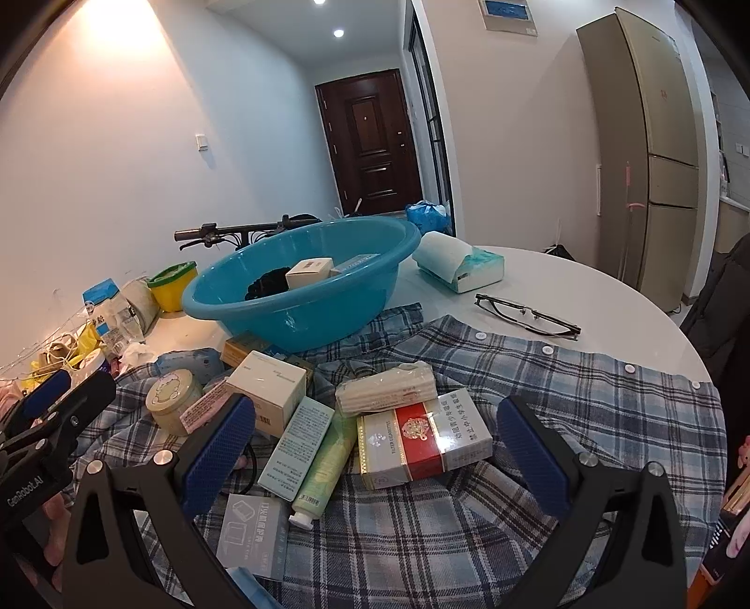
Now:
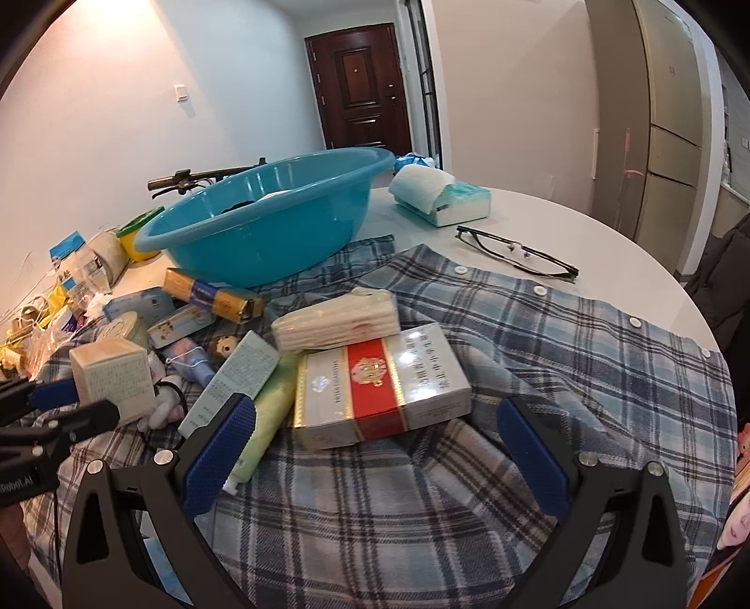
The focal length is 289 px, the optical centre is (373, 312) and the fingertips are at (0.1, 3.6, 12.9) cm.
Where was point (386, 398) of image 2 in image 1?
[430, 449]
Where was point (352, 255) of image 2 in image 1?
[386, 323]
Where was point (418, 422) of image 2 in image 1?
[454, 464]
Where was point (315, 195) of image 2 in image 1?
[361, 279]
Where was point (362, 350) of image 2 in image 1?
[408, 412]
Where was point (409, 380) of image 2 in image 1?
[446, 434]
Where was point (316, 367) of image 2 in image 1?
[372, 426]
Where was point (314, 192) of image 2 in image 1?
[361, 276]
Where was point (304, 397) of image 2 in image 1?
[366, 450]
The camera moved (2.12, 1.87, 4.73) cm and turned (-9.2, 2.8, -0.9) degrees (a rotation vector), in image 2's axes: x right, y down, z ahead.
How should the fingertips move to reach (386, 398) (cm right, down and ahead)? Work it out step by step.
Same point in image 1: (430, 449)
Lens distortion: too large to triangulate
Depth ≈ 13.3 cm
Right of the camera = (x - centre x) · depth / focal length = (386 - 373) · 13.3 / 289 = 0.6 cm
Down from the camera = (y - centre y) · depth / focal length = (398 - 312) · 13.3 / 289 = 4.0 cm
From the fingertips = (right, down, depth) - fingertips = (0.6, 4.0, 13.3) - (0.1, 3.6, 12.9) = (0.5, 0.4, 0.4) cm
Between the fingers? yes
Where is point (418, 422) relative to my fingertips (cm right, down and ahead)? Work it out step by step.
Same point in image 1: (454, 464)
Lens distortion: too large to triangulate
Depth ≈ 13.5 cm
Right of the camera ≈ 2.2 cm
Down from the camera ≈ 5.4 cm
From the fingertips = (right, down, depth) - fingertips = (2.2, 5.4, 13.5) - (0.1, 3.6, 12.9) = (2.1, 1.8, 0.6) cm
Between the fingers? no
